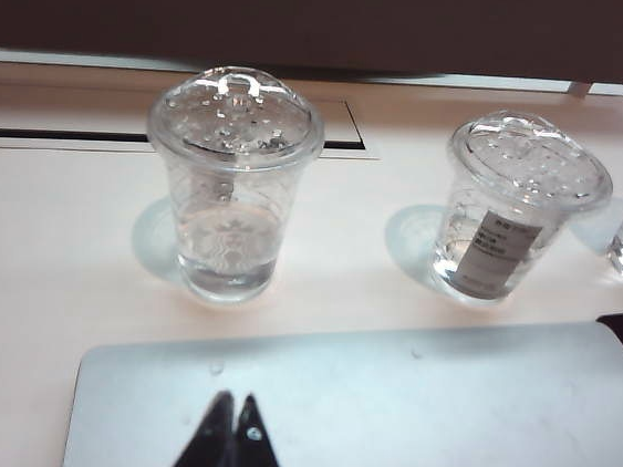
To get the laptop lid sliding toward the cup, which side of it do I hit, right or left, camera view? Right
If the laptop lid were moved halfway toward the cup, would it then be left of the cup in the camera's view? No
